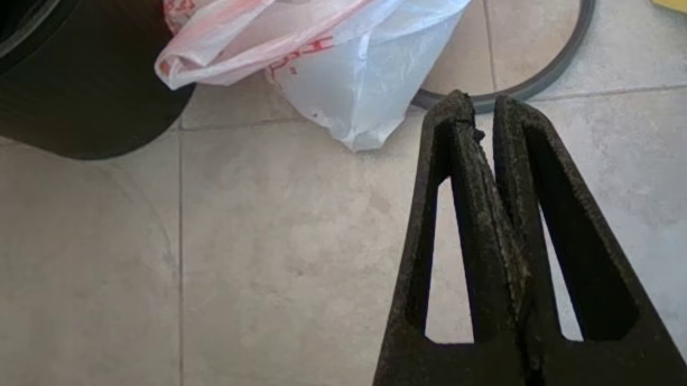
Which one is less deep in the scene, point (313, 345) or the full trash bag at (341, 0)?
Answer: The full trash bag at (341, 0).
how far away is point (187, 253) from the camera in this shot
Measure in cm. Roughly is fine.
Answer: 68 centimetres.
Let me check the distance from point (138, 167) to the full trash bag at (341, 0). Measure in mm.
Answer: 277 millimetres.
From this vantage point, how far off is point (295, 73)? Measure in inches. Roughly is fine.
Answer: 24 inches.
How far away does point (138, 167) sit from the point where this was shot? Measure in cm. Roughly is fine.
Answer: 70 centimetres.
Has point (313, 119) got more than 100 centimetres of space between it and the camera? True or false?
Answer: False.
